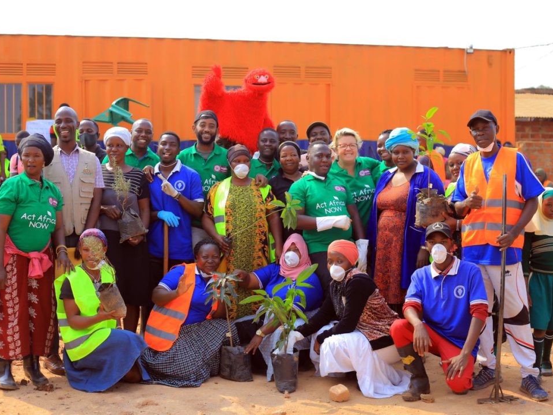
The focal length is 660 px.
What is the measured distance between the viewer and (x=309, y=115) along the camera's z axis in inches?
558

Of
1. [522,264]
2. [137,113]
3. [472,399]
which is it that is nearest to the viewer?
[472,399]

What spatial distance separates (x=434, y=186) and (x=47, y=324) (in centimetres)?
327

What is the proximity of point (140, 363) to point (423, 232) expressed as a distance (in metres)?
2.51

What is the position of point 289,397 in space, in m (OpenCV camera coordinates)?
(0.09, 1.39, 4.87)

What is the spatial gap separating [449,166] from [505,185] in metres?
1.69

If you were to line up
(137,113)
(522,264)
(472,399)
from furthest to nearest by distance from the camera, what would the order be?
(137,113) → (522,264) → (472,399)

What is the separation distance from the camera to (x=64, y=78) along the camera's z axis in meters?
13.4

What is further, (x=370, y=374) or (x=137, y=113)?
(x=137, y=113)

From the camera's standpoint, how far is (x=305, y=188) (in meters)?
5.71

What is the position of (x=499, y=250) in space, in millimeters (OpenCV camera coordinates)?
(1615, 311, 4852)

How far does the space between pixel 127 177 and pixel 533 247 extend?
3.43m

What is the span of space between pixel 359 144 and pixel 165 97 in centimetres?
820

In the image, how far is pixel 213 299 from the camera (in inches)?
216

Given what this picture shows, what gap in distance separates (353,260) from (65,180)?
7.88 ft

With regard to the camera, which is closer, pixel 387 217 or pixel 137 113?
pixel 387 217

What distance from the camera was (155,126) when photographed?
13711mm

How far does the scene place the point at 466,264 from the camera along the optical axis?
4.83 metres

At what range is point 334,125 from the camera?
562 inches

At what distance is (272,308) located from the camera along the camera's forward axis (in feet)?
16.7

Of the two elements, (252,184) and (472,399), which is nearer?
(472,399)

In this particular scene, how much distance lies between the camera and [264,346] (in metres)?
5.44

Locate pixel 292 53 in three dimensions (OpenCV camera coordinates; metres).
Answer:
(0.34, -3.27, 14.12)
